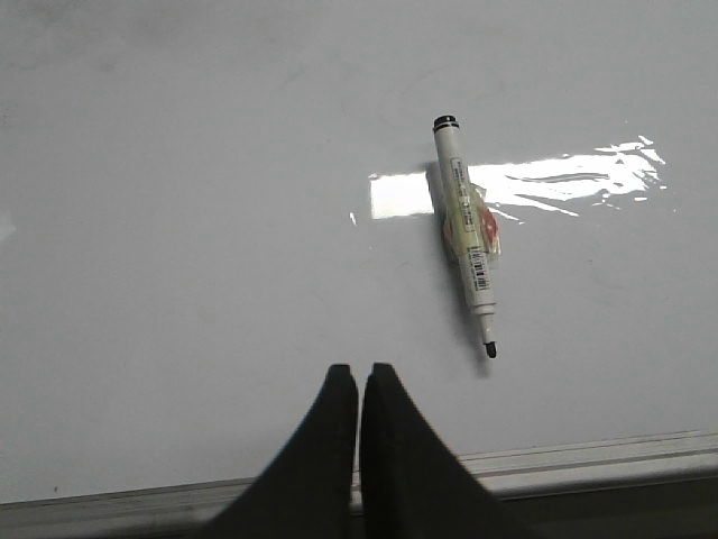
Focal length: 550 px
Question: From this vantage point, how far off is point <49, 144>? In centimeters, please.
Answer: 34.9

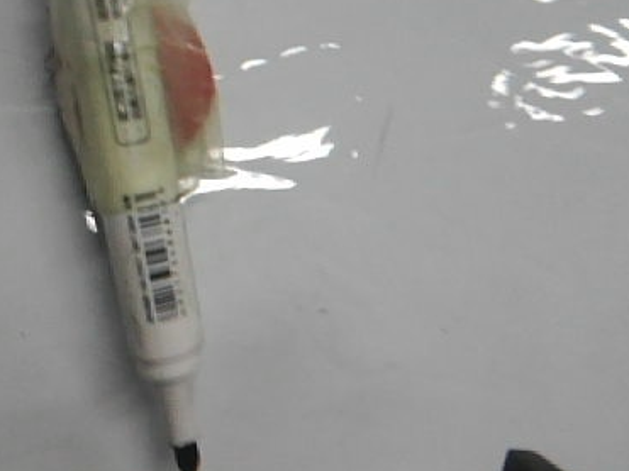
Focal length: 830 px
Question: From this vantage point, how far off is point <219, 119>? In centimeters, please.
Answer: 17.1

